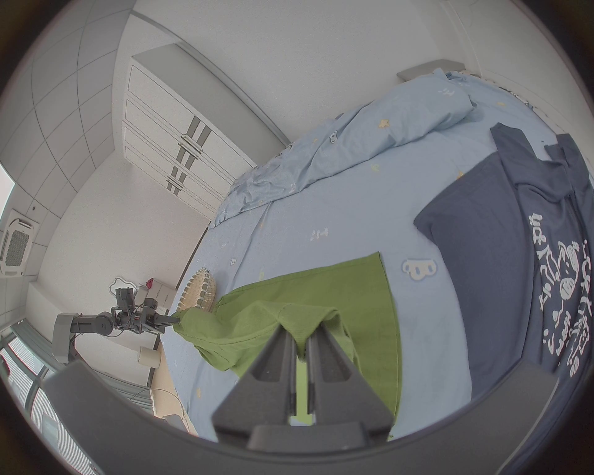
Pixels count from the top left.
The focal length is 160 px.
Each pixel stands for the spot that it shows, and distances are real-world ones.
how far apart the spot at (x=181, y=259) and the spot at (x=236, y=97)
about 277.8 cm
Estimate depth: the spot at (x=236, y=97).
about 112.3 cm
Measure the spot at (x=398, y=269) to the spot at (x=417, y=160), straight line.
about 26.5 cm
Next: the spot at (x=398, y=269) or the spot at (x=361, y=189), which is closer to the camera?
the spot at (x=398, y=269)
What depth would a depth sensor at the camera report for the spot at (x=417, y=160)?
about 29.2 cm
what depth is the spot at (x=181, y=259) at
about 261.9 cm
